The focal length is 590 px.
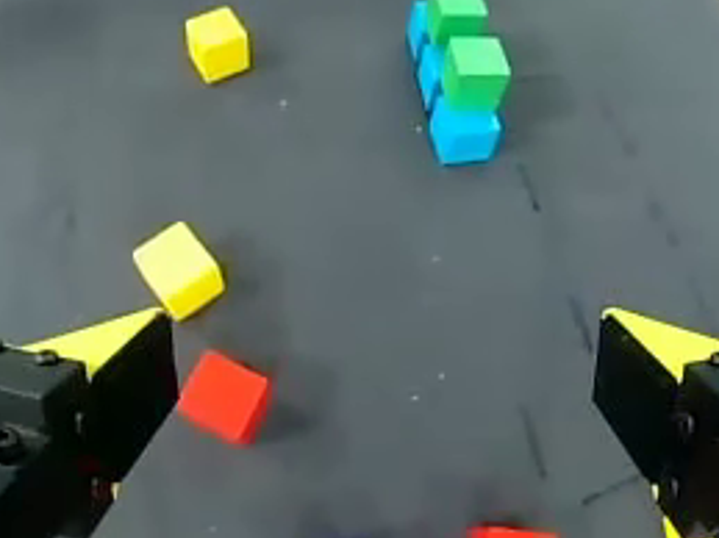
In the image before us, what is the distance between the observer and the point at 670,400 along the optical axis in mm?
80

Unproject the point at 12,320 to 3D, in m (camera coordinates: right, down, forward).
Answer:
(-0.180, 0.038, 0.270)

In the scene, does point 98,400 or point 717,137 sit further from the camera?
point 717,137

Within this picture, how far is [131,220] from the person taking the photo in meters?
0.30

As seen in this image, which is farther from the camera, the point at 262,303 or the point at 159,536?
the point at 262,303

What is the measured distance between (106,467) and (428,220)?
0.26m

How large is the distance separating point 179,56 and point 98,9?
3.45 inches

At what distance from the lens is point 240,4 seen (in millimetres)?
383

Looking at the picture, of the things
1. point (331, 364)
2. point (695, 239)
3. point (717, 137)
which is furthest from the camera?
point (717, 137)

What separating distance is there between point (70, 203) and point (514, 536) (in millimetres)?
278

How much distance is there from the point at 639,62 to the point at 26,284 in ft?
1.46

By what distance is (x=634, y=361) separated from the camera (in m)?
0.09

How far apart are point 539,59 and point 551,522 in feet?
1.00

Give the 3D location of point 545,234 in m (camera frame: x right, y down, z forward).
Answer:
(0.105, -0.017, 0.322)

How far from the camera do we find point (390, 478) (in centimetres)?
25.9

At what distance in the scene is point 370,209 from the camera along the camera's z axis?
1.050 feet

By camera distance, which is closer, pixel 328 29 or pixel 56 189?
pixel 56 189

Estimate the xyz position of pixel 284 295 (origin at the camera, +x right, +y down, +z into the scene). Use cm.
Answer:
(-3.7, 1.4, 29.4)

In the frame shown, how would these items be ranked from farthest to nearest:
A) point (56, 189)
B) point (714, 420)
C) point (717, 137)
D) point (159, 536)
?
point (717, 137) > point (56, 189) > point (159, 536) > point (714, 420)

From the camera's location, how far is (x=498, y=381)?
283 mm

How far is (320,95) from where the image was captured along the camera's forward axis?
352 millimetres

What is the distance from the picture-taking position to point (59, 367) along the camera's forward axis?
0.08 m

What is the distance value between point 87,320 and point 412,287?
0.548 feet
